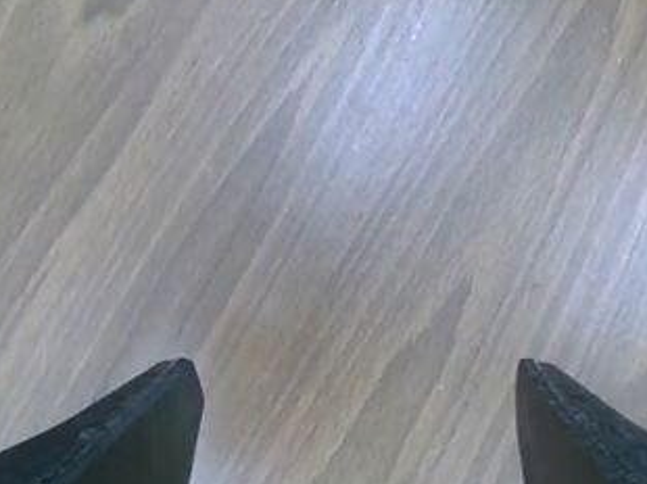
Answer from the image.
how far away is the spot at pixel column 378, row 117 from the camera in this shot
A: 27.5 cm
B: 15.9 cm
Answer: A
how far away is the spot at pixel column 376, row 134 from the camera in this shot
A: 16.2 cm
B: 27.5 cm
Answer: B
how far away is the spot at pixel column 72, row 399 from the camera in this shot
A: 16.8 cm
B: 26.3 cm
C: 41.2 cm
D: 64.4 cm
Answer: B
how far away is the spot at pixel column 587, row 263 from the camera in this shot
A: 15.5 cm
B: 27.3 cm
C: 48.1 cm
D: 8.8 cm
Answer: B
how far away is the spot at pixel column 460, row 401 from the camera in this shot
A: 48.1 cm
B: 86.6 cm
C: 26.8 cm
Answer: C
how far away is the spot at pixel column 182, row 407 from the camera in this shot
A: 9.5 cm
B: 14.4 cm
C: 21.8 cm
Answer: B
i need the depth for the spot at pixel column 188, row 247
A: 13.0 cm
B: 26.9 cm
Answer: B
